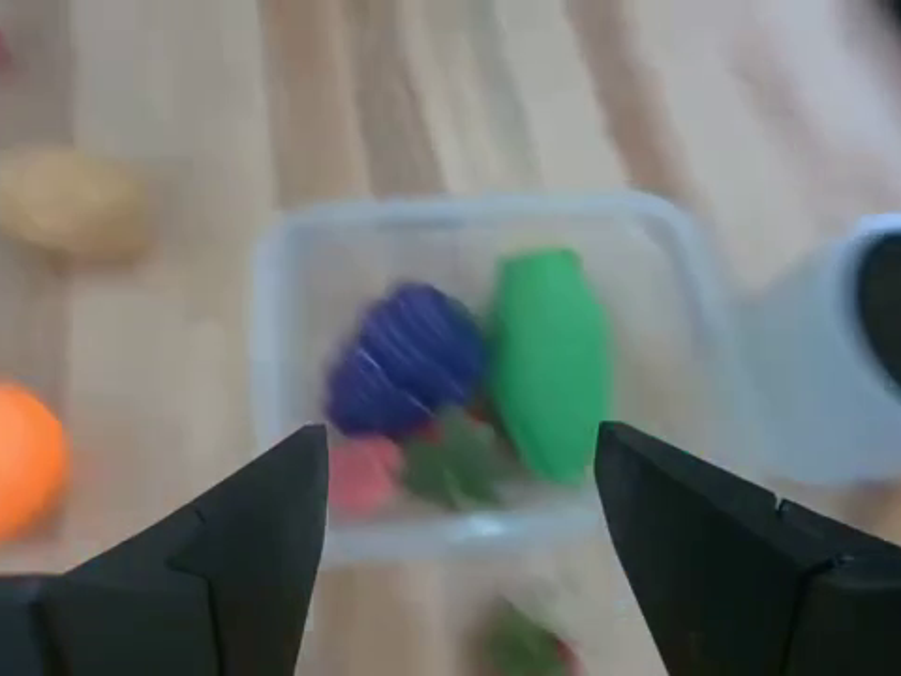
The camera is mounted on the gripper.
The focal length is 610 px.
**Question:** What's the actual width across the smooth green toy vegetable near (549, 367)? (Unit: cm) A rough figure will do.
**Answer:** 4

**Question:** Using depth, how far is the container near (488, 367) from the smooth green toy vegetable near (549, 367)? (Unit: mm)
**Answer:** 22

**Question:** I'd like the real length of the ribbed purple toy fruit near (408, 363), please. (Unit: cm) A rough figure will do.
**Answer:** 6

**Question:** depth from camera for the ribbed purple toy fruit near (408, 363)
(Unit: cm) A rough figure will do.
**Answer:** 21

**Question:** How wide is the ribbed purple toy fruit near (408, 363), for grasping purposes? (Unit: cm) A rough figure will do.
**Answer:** 4

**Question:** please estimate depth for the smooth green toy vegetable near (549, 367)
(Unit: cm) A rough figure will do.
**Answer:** 22

